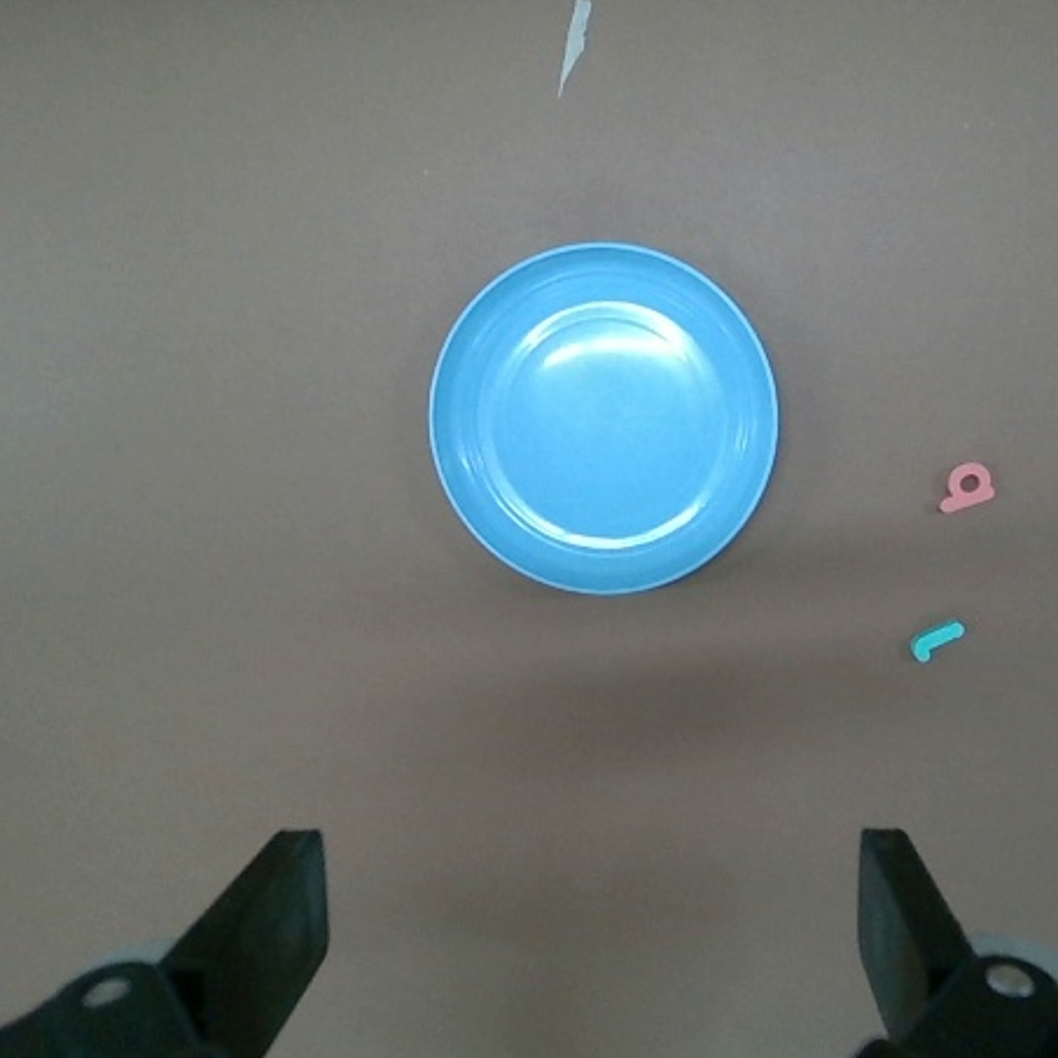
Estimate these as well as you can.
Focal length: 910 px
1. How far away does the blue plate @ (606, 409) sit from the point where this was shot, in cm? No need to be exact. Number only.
53
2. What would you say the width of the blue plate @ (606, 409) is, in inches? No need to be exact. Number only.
8
